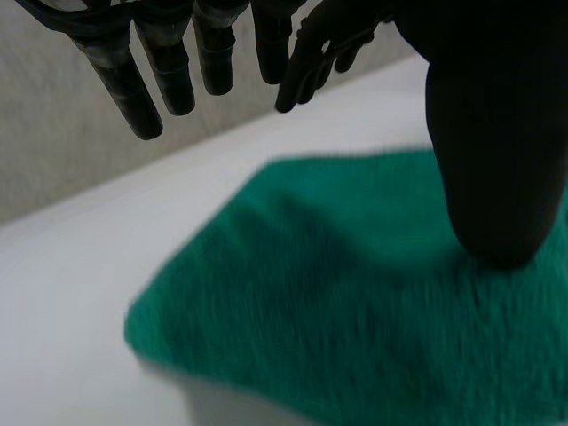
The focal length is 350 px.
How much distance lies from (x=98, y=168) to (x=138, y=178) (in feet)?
0.377

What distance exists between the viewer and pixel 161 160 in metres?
0.675

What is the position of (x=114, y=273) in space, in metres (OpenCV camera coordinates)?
(-0.151, 0.051, 0.307)

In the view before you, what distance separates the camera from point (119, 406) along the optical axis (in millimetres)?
180

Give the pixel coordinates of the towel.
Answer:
[337,294]

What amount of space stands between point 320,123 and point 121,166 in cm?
39.0

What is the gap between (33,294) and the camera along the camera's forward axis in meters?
0.317

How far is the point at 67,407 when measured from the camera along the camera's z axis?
0.188 meters

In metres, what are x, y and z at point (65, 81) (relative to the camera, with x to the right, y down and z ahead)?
(-0.370, -0.227, 0.581)

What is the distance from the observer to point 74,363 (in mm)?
219

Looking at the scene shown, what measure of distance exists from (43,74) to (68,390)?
565mm

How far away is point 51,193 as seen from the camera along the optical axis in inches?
24.59

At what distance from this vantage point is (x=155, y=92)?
638 mm

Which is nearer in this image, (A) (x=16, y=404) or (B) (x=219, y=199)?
(A) (x=16, y=404)

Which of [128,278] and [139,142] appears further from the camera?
[139,142]

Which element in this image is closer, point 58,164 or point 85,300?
point 85,300

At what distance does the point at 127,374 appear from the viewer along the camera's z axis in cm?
19.8

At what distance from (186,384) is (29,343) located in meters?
0.153
